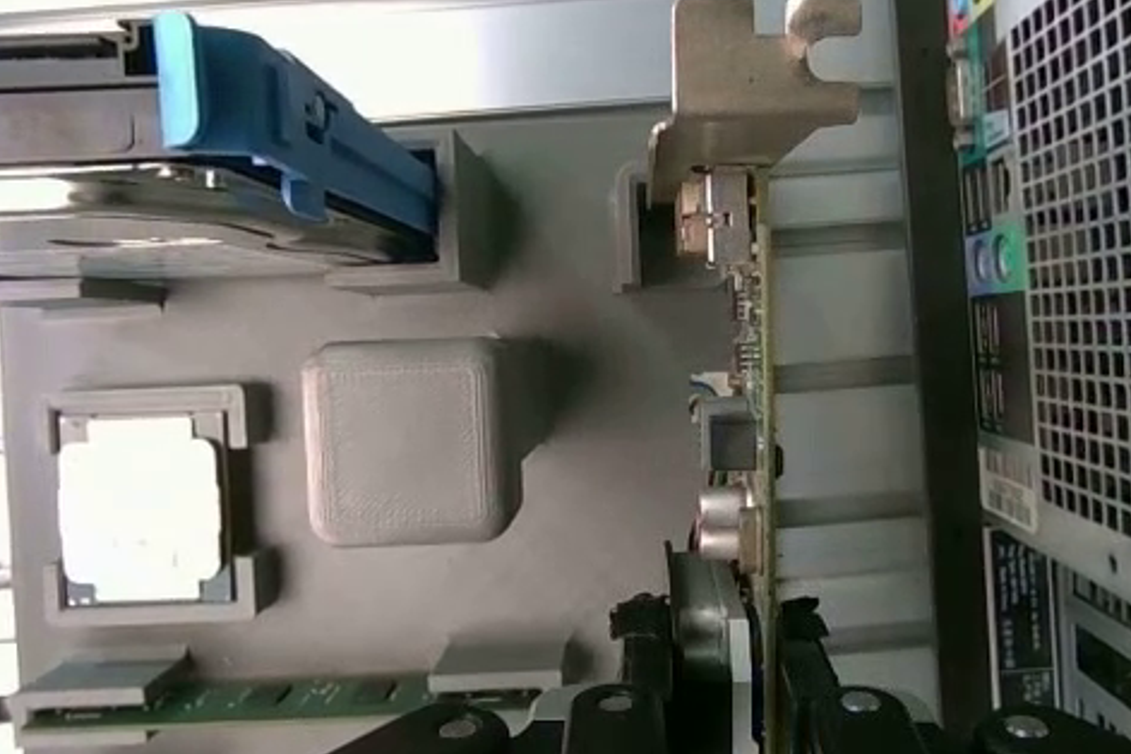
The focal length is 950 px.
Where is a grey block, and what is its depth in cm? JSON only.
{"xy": [416, 421], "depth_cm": 13.2}
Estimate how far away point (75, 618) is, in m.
0.26
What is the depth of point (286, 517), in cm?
27.1
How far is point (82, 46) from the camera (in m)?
0.12
